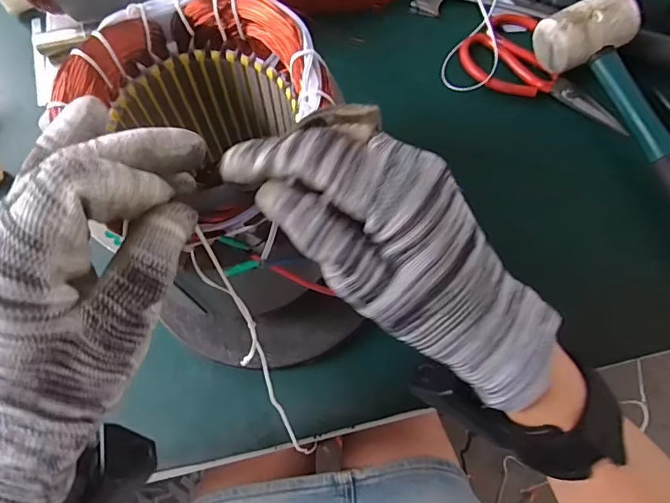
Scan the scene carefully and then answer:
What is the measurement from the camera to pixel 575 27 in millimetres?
398

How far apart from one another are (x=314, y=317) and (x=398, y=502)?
0.811ft

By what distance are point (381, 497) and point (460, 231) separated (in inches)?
15.38

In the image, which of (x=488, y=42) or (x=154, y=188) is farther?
(x=488, y=42)

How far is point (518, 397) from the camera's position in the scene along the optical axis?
0.199 m

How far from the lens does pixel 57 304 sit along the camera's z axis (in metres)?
0.163

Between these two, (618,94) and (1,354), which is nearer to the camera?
(1,354)

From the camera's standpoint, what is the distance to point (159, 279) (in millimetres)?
176

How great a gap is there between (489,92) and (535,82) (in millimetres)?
41

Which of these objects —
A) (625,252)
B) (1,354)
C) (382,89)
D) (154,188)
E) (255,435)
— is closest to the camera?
(1,354)

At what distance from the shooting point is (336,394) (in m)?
0.355

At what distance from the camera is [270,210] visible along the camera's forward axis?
0.192m

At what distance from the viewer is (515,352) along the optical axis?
0.196 meters

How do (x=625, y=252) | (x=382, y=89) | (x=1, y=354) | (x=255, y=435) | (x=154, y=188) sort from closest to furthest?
1. (x=1, y=354)
2. (x=154, y=188)
3. (x=255, y=435)
4. (x=625, y=252)
5. (x=382, y=89)

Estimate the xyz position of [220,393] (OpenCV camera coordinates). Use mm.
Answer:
(-86, 106, 351)

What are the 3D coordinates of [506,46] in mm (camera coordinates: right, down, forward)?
(159, -191, 458)

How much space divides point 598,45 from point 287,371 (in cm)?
36.3

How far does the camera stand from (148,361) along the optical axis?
0.341 metres

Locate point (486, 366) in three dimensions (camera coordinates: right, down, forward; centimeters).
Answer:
(6.2, 4.8, 19.9)

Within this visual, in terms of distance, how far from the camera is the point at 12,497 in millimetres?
165

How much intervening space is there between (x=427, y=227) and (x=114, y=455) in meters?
0.187

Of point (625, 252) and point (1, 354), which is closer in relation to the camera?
point (1, 354)
